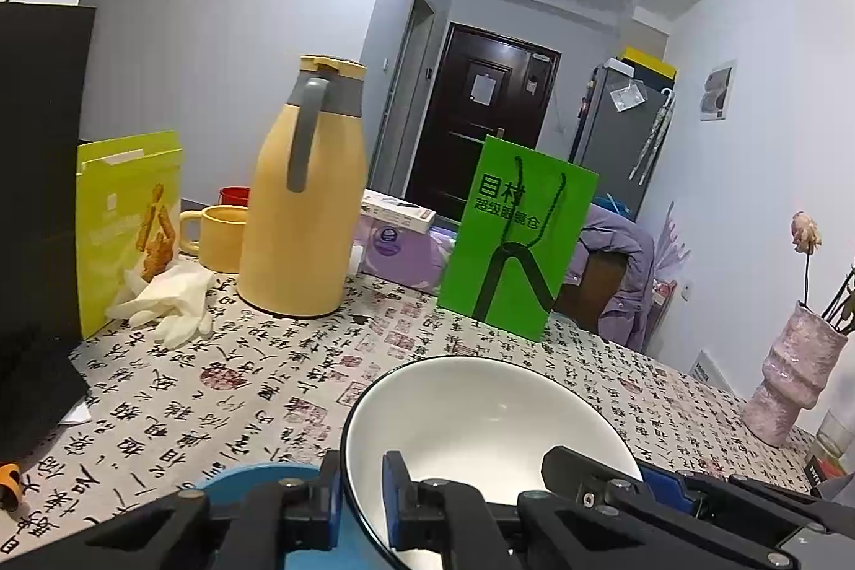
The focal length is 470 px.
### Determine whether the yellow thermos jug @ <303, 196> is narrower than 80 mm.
no

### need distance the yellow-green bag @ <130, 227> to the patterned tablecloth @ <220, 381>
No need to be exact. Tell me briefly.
Looks like 213 mm.

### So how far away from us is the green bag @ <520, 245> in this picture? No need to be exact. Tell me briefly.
About 653 mm.

